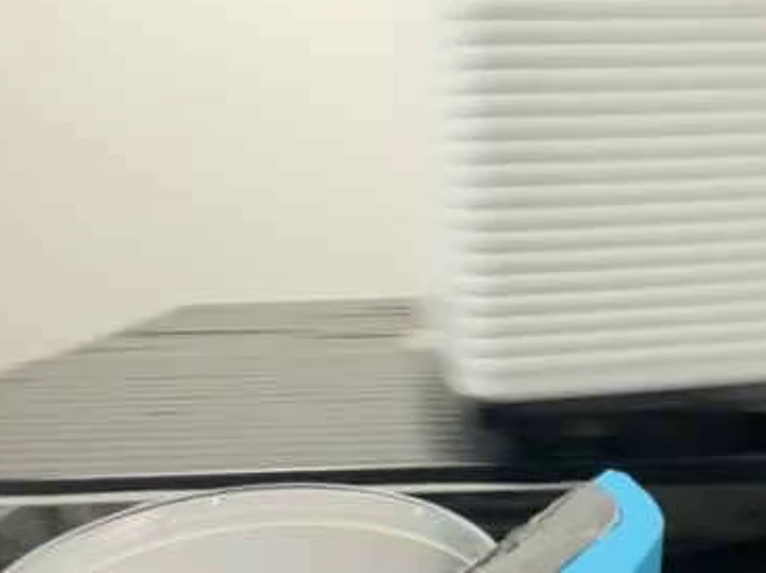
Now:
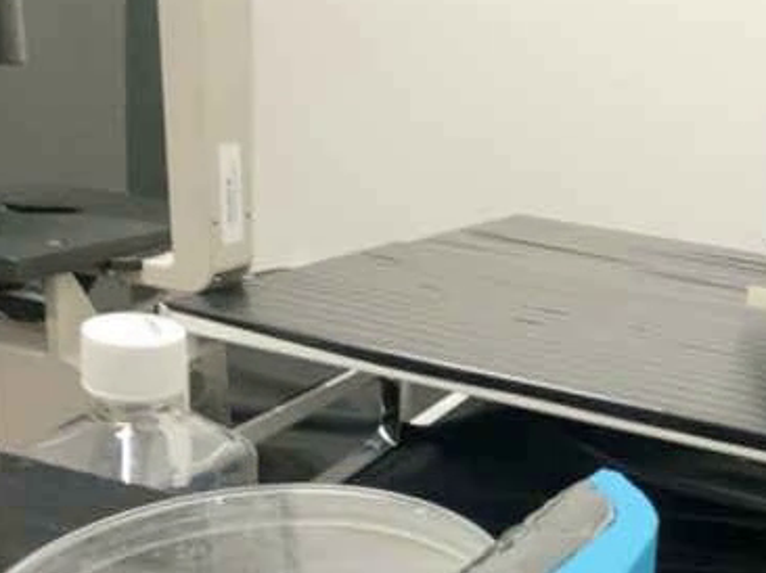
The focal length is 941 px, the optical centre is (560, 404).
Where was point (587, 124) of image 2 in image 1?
[233, 202]
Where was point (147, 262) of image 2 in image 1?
out of view
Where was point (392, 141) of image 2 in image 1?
[25, 256]
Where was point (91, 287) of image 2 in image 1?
out of view
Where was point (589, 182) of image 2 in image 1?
[250, 259]
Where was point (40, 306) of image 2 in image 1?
out of view
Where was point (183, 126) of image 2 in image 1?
out of view
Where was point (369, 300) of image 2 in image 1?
out of view
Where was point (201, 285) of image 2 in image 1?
out of view
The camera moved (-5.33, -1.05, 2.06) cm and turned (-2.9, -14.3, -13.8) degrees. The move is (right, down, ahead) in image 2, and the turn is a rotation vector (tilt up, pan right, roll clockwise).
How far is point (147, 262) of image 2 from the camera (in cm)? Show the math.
Same point in image 1: out of view, so can't triangulate
Depth by eye: about 47.3 cm
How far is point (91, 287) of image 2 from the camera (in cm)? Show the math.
Same point in image 1: out of view, so can't triangulate
Depth by eye: about 46.1 cm
